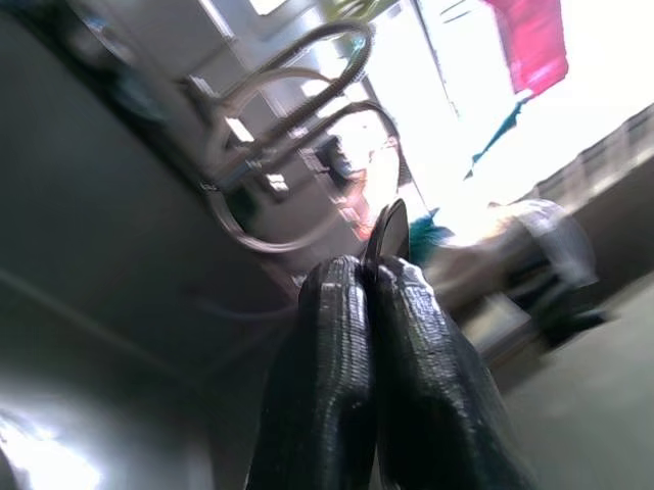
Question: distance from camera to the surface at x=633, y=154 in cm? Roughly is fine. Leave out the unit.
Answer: 80

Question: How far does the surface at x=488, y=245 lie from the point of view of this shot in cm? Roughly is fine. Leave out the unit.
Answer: 61

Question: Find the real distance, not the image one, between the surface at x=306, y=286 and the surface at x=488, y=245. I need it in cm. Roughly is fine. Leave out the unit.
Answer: 58

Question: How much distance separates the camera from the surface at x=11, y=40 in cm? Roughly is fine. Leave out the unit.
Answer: 34

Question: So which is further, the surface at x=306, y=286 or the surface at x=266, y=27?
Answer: surface at x=266, y=27

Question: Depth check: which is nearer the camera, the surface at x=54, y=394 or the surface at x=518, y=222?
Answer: surface at x=54, y=394

